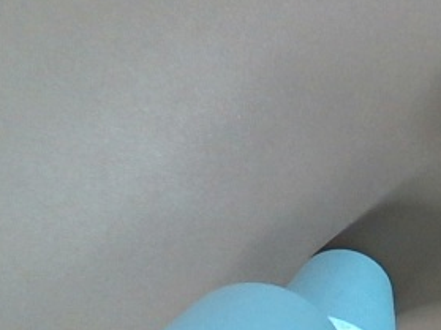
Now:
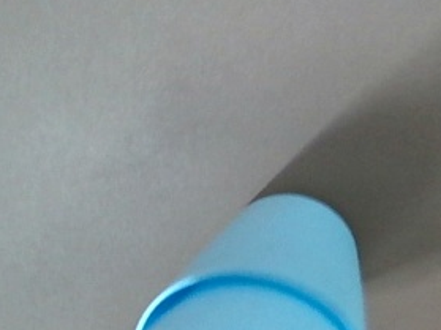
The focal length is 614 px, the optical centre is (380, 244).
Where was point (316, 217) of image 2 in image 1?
[362, 269]
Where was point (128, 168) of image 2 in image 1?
[228, 224]
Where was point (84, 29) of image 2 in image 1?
[205, 129]
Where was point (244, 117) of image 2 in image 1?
[314, 193]
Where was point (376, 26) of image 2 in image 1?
[413, 136]
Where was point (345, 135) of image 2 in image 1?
[387, 209]
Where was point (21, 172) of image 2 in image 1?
[151, 223]
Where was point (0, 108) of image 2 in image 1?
[141, 179]
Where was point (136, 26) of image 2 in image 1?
[242, 129]
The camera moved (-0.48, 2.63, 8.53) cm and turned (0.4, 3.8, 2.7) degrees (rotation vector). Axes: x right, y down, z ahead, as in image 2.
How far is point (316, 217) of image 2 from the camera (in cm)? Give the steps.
Same point in image 1: (362, 269)
Lens distortion: small
Corrected for the turn = (362, 269) rotated by (-0.4, -3.8, -2.7) degrees = (322, 275)
Shift in y = 275 - 217 = 58 px
Pixels from centre = 275 - 244 = 31 px
Depth = (focal length × move down - pixels from centre × move ahead) / shift = (614 × 2.63 - 31 × 8.53) / 58 = (1614.82 - 264.43) / 58 = 1350.39 / 58 = 23.3 cm
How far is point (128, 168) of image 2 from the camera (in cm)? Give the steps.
Same point in image 1: (228, 224)
Lens distortion: small
Corrected for the turn = (228, 224) rotated by (-0.4, -3.8, -2.7) degrees = (183, 236)
Shift in y = 236 - 168 = 68 px
Pixels from centre = 236 - 244 = -8 px
Depth = (focal length × move down - pixels from centre × move ahead) / shift = (614 × 2.63 - (-8) × 8.53) / 68 = (1614.82 - (-68.24)) / 68 = 1683.06 / 68 = 24.8 cm
